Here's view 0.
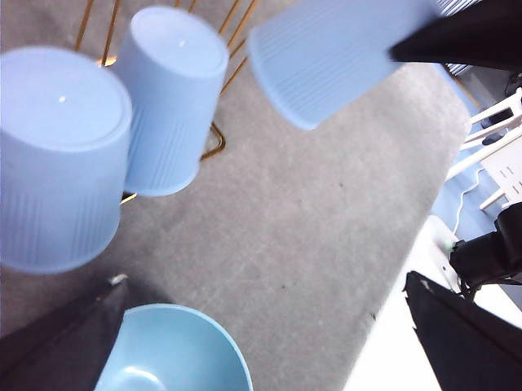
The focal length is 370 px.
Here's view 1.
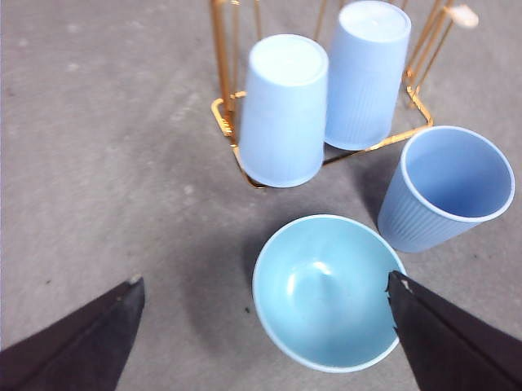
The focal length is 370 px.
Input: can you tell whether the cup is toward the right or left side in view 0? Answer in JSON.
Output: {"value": "left"}
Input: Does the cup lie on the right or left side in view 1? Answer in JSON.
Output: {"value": "right"}
